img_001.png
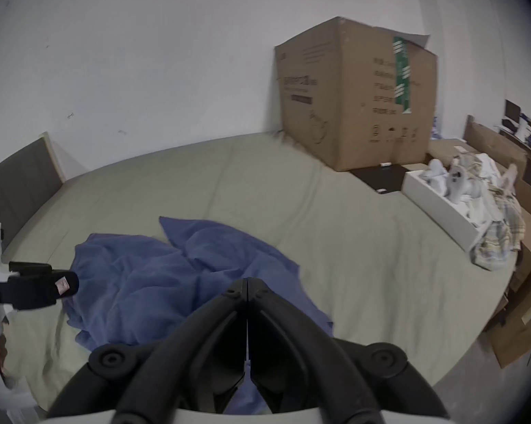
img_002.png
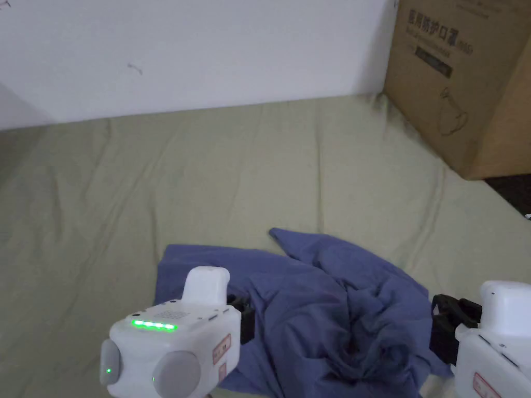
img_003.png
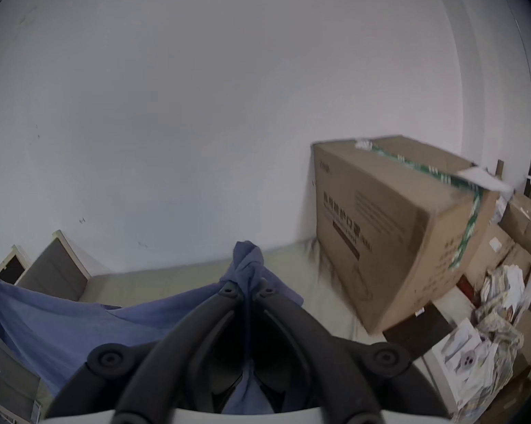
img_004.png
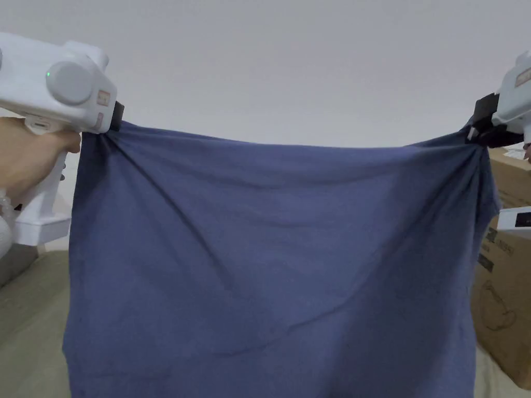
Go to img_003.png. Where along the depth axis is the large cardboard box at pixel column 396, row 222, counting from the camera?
The depth is 39.3 centimeters.
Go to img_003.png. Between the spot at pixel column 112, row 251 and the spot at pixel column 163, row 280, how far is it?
The distance is about 37.0 centimeters.
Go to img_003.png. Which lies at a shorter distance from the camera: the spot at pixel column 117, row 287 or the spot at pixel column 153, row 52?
The spot at pixel column 153, row 52 sits closer.
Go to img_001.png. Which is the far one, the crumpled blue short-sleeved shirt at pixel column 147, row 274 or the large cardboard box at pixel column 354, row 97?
The farther one is the large cardboard box.
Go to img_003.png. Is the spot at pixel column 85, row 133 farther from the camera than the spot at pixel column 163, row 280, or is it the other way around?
I think the spot at pixel column 163, row 280.
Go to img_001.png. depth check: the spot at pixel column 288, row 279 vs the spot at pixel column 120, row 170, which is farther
The spot at pixel column 120, row 170.
